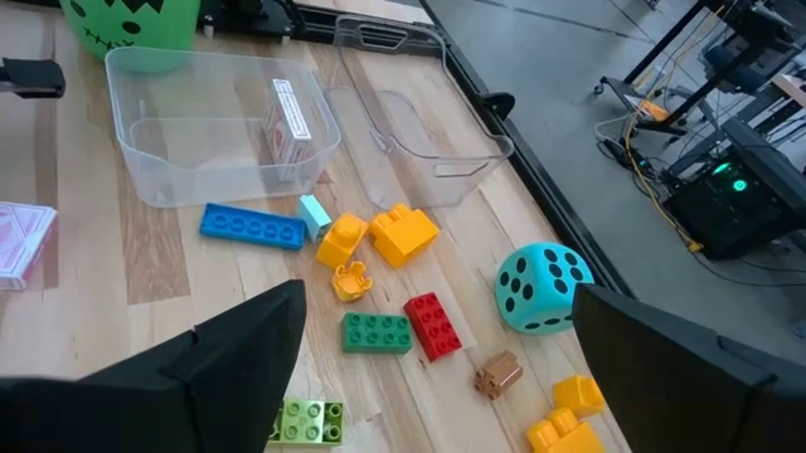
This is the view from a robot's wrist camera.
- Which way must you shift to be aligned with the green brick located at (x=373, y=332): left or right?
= left
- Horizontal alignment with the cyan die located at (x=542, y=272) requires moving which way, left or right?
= right
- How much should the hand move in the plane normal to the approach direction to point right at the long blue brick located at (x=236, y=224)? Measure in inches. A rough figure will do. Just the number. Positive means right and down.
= (-7, 3)
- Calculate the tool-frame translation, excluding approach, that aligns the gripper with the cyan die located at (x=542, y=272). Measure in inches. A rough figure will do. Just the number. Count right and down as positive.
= (5, 6)
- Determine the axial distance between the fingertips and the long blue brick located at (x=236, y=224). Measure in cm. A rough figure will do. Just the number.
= 28
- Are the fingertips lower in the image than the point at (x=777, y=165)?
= yes
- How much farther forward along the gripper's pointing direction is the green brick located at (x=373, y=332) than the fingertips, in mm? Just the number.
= 230
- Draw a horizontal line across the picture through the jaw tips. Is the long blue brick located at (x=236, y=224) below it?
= no
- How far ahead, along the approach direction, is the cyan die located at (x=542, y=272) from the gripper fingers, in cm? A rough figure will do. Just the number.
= 29
